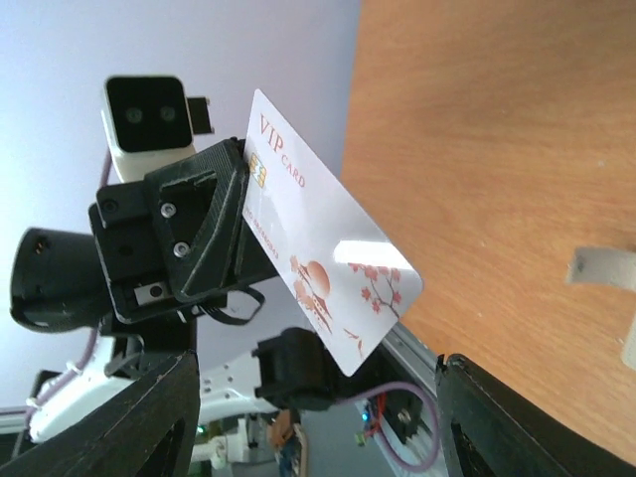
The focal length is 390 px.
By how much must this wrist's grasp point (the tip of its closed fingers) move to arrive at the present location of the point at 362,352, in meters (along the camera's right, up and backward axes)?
(0.013, 0.000, -0.018)

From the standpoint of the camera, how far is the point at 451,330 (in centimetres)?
37.3

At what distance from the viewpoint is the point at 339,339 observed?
12.1cm

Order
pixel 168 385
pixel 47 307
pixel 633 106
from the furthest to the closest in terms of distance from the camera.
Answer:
1. pixel 47 307
2. pixel 633 106
3. pixel 168 385

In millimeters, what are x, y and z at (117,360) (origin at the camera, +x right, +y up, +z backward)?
(-165, -104, -325)

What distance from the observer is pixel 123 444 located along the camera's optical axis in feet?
0.21

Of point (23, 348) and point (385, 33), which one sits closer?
point (385, 33)

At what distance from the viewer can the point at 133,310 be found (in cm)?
19.3

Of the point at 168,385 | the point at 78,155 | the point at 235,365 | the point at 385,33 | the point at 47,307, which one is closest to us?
the point at 168,385

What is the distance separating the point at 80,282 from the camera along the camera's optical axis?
0.819 ft

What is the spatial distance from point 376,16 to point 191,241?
0.51 metres

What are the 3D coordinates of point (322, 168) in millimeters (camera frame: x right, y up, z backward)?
(2, 19, -113)

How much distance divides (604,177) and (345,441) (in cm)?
53.3

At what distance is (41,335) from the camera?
64.8 centimetres

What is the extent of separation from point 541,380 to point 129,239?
0.28 m

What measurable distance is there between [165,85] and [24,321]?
0.18m

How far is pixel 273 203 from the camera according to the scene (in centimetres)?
13.6

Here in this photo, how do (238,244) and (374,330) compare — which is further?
(238,244)

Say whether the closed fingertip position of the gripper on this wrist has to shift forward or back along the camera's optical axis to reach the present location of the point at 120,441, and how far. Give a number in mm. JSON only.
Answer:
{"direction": "back", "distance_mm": 32}

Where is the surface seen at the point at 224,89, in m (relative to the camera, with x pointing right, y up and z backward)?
(-0.153, 0.245, -0.654)

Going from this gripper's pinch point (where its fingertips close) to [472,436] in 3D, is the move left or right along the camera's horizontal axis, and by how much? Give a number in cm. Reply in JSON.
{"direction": "right", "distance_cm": 3.2}

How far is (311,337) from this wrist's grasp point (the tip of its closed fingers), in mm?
378

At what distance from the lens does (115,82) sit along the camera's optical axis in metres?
0.21

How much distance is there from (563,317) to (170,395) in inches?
10.51

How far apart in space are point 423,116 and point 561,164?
19.0 centimetres

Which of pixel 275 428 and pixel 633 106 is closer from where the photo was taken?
pixel 633 106

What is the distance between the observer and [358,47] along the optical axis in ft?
2.01
